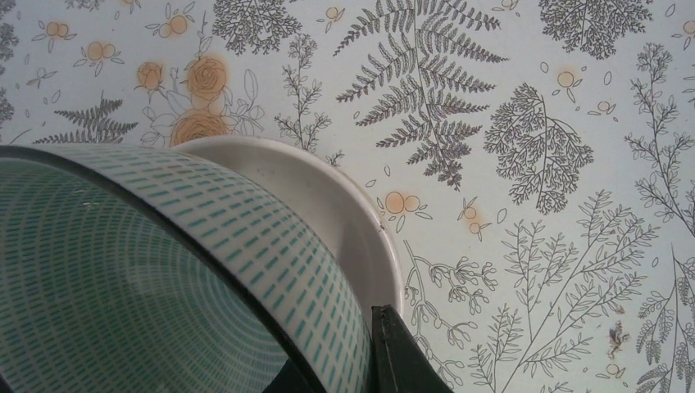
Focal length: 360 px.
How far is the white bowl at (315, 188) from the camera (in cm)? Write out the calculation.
Actual span ~ 12.7 cm
Edge pixels: (231, 136), (402, 290)
Span in pixels = sqrt((402 - 231)**2 + (290 - 136)**2) = 230 px
Depth = focal length * actual span / span in pixels = 360 * 12.7 / 230 = 19.9 cm
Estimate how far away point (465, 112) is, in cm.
20.9
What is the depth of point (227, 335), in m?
0.126
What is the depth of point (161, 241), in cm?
11.4
